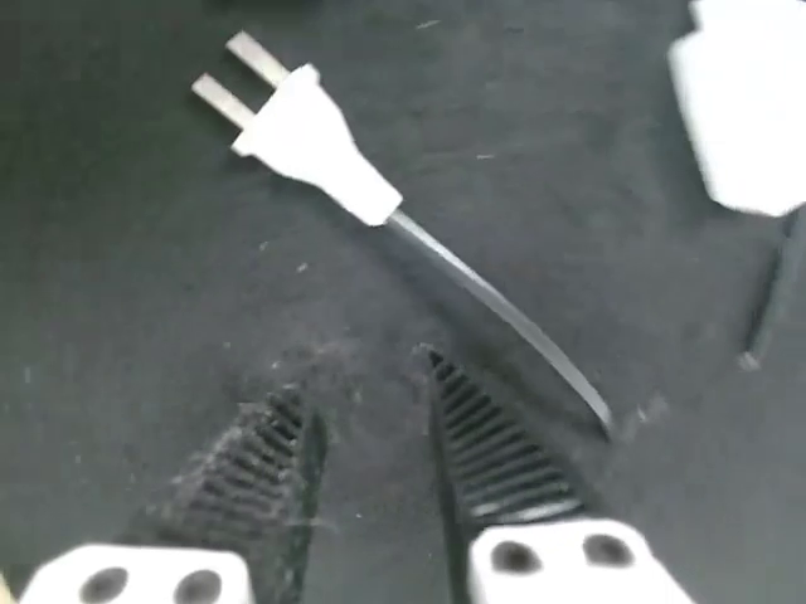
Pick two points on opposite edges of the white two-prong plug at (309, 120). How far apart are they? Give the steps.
True size ≈ 2.3 cm
Edges: (281, 172), (325, 92)
Size in the image = √((325 - 281)² + (172 - 92)²) = 91 px
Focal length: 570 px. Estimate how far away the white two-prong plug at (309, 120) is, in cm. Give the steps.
Distance from the camera = focal length × true size / size in the image = 570 × 2.3 / 91 = 14.4 cm
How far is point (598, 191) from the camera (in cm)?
17.0
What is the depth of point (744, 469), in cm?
22.7
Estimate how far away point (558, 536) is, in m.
0.080
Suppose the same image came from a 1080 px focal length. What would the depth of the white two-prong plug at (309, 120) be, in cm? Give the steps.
Distance from the camera = focal length × true size / size in the image = 1080 × 2.3 / 91 = 27.3 cm
